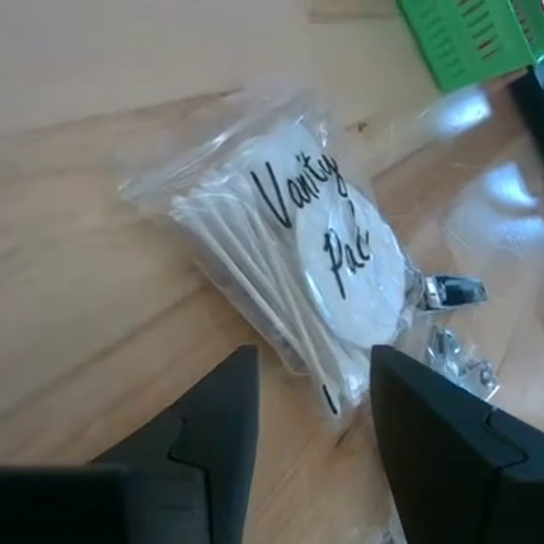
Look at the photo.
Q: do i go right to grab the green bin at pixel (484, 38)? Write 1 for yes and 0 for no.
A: 1
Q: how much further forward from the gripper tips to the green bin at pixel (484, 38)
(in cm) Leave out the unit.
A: 21.9
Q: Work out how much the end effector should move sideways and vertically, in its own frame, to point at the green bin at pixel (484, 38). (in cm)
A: right 11.0, up 8.9
